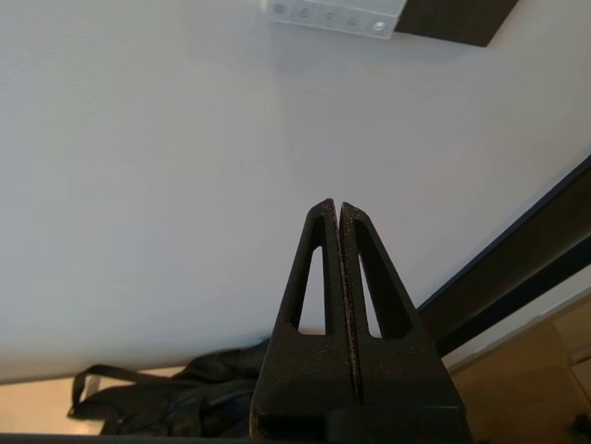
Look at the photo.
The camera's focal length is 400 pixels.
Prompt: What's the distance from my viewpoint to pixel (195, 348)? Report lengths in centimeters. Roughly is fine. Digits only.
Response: 65

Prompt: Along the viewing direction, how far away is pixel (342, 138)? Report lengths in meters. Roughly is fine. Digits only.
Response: 0.35

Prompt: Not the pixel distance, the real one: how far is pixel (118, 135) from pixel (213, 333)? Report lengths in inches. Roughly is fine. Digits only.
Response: 16

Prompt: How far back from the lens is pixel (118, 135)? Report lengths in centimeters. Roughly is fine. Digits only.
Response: 30

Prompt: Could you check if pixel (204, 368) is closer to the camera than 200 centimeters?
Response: yes

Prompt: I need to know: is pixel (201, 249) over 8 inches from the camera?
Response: yes

